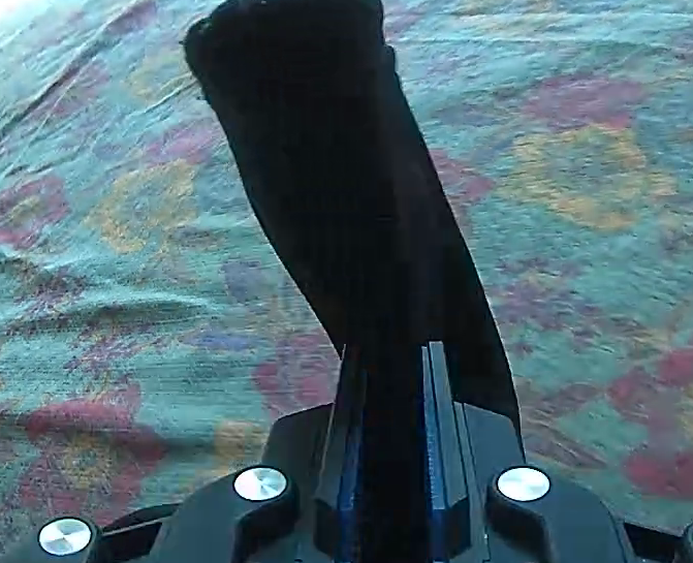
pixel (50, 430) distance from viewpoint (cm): 28
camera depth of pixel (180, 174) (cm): 38
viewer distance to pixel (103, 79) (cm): 49
